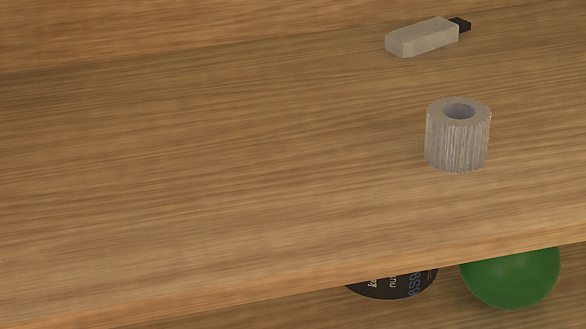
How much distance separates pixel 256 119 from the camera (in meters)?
0.332

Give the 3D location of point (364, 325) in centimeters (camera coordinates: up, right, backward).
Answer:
(-9.3, 4.1, -40.3)

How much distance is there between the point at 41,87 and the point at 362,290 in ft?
0.704

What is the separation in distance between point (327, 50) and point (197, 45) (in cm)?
7.6

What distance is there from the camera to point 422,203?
270 mm

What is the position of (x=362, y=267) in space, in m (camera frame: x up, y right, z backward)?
(-0.036, 0.025, -0.247)

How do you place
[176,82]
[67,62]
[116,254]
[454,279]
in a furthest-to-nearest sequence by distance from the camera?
1. [454,279]
2. [67,62]
3. [176,82]
4. [116,254]

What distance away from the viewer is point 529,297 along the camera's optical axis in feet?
1.245

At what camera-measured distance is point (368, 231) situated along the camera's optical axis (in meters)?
0.258

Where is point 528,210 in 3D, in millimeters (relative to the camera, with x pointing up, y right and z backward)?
(-17, 89, -263)

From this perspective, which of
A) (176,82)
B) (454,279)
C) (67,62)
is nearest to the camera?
(176,82)

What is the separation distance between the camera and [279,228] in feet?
0.861

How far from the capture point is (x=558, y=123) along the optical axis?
0.314 m

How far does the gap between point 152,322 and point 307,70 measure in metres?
0.175

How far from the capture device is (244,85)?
36.2 cm

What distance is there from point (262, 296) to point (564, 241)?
11.5 cm

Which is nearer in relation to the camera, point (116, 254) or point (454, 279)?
point (116, 254)

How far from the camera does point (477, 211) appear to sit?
0.867 feet

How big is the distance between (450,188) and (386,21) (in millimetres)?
174

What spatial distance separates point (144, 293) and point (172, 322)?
0.184 m

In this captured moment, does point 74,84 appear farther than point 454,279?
No

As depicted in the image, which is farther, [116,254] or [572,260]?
[572,260]

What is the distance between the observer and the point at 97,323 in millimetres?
236
